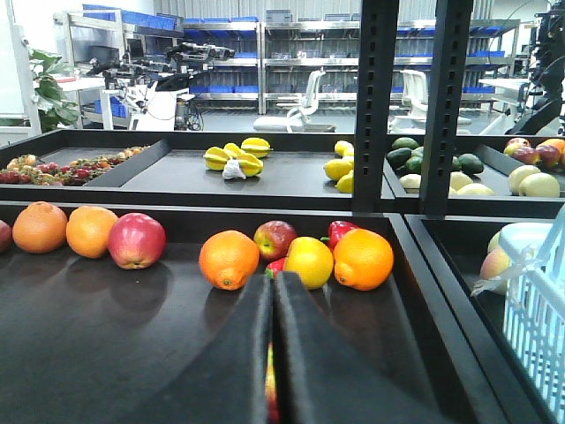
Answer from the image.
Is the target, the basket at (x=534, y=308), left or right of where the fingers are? right
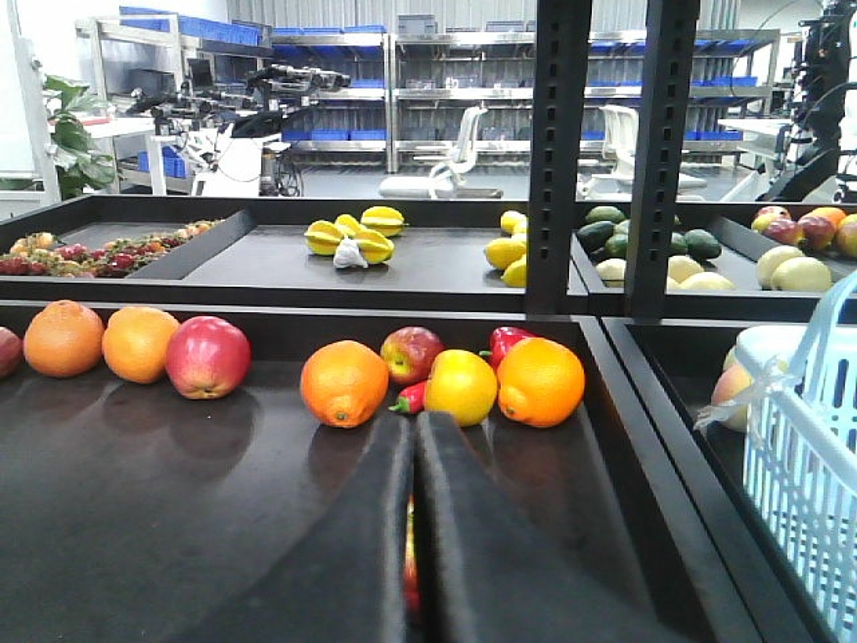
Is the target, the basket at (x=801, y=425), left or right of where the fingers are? right
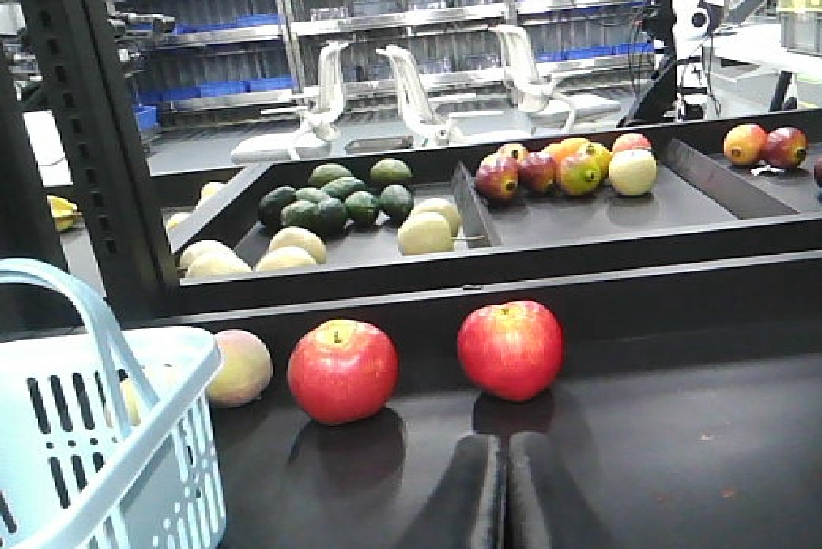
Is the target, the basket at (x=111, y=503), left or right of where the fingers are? left
